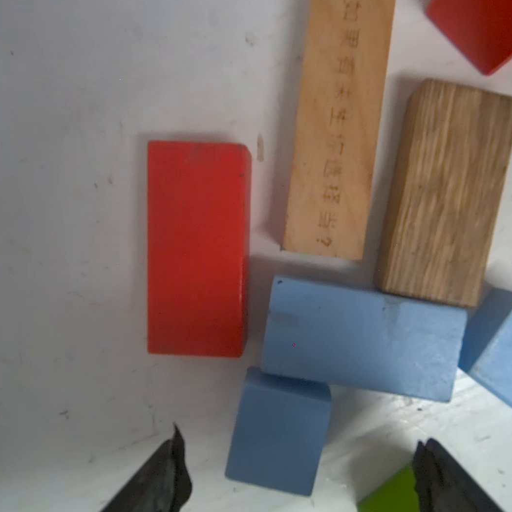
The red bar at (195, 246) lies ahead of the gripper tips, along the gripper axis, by 2.9 centimetres.
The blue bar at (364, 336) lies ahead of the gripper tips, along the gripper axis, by 2.0 centimetres.
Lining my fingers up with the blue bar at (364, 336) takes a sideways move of 2.1 centimetres to the right.
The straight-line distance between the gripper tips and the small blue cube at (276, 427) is 1.2 centimetres.
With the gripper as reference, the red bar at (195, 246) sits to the left.
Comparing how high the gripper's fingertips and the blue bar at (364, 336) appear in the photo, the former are lower.
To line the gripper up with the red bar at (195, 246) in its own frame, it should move 3.1 centimetres to the left and 4.9 centimetres up.
